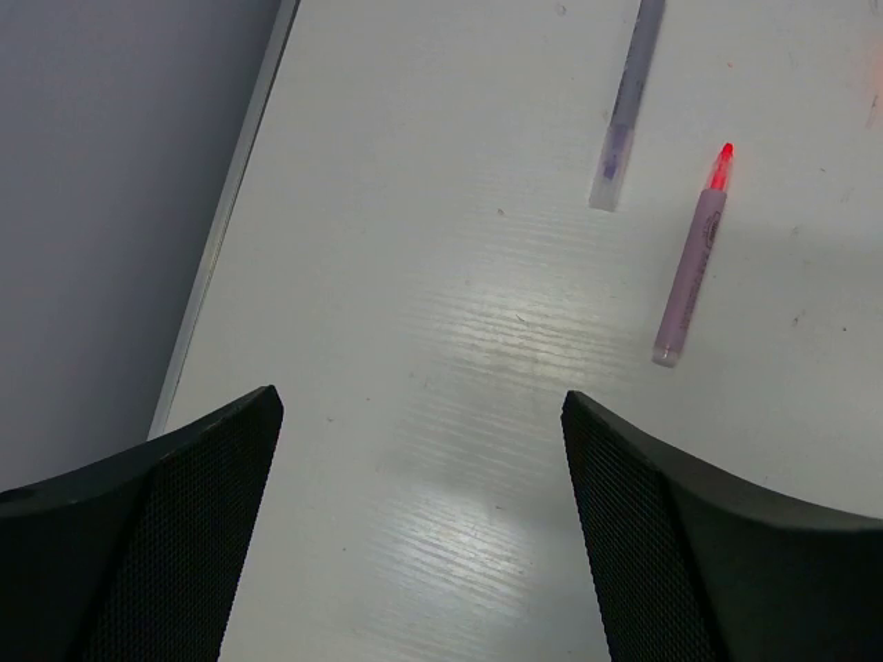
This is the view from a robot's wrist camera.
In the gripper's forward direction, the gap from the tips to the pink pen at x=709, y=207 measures 4.8 in.
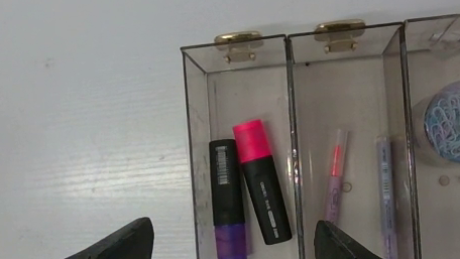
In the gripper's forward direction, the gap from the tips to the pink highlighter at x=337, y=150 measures 6.0 in.
